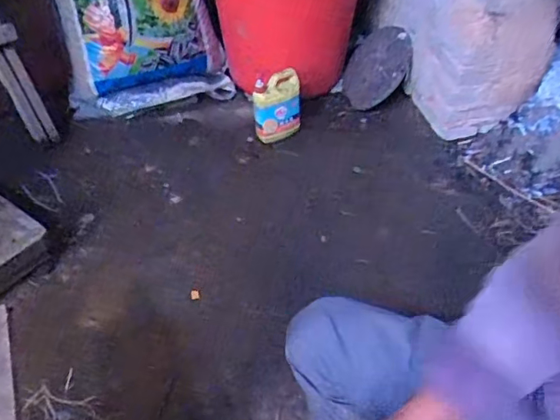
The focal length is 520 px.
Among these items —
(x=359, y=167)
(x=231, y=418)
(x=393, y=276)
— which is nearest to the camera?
(x=231, y=418)

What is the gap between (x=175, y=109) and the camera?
1757mm

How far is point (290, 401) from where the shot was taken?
1.02 meters

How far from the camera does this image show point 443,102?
4.777 feet

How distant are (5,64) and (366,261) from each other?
1201mm

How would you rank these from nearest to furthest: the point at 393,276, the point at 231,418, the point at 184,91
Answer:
the point at 231,418
the point at 393,276
the point at 184,91

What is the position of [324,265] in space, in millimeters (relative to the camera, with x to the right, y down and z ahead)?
(114, 144, 1334)

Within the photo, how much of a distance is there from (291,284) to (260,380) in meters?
0.29

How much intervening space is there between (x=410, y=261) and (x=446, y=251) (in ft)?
0.31

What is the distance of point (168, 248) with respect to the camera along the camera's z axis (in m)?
1.40

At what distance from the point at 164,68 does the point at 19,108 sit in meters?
0.46

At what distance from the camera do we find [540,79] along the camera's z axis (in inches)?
57.81

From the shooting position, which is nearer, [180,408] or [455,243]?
[180,408]

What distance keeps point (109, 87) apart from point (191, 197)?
20.48 inches

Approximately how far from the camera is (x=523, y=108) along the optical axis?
1476mm

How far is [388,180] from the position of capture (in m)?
1.52

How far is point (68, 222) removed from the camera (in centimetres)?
145.0

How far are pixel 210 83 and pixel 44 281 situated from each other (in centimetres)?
86.7

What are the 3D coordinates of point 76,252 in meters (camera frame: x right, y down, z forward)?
(-0.521, 0.109, 1.322)

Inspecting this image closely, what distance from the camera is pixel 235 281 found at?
1.31 meters

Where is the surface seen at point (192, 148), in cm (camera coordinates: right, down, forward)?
(-30.5, -21.4, 180.6)

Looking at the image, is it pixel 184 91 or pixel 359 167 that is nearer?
pixel 359 167
